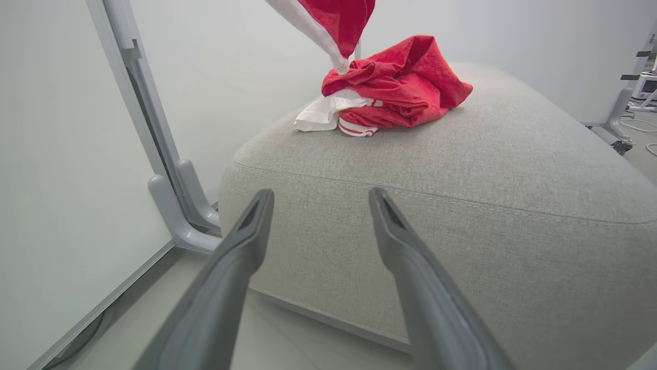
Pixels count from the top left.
Quick check: how far is the spot at pixel 491,133 from the spot at pixel 499,325, in centimetres? Use a full sentence. The vector from the spot at pixel 491,133 to the spot at pixel 499,325 has a length of 21.7cm.
Quick check: how far is the spot at pixel 172,174 from the spot at pixel 172,143, in centimetres? Use a full sentence. The vector from the spot at pixel 172,174 to the spot at pixel 172,143 has a length of 7.3cm.
Quick check: how far is the spot at pixel 426,181 from the spot at pixel 458,91, in centimetres? Use a full sentence. The vector from the spot at pixel 426,181 to the spot at pixel 458,91 has a length of 17.5cm.
Checking: how far is the spot at pixel 499,325 from my camera right now, in centimetres? Use a full sentence. The distance from the camera to the spot at pixel 499,325 is 25.4cm.
Which of the two, the spot at pixel 172,143 or the spot at pixel 458,91, is further from the camera? Use a full sentence. Between the spot at pixel 172,143 and the spot at pixel 458,91, the object deeper in the scene is the spot at pixel 172,143.
How far does the camera sit from the spot at pixel 236,69, in centimetres? Use a full sentence. The distance between the lens and the spot at pixel 236,69 is 71.1cm.
Could you estimate how far the spot at pixel 491,133 is from the camera, in centimetres? Use a full sentence. In this image, the depth of the spot at pixel 491,133 is roughly 30.6cm.
